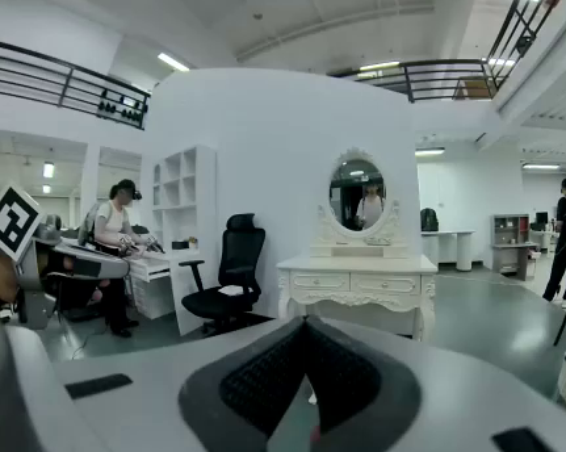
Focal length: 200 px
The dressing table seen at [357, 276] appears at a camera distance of 1.1 meters.
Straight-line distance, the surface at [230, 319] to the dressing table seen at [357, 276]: 1.3 meters.
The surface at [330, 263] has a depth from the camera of 1.2 meters.
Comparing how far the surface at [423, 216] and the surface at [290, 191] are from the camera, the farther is the surface at [423, 216].
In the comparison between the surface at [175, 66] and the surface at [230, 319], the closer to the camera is the surface at [230, 319].
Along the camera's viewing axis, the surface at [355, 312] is 1.5 meters out.
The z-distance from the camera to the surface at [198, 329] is 1.8 meters.
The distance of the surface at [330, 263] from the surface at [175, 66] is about 5.6 meters.
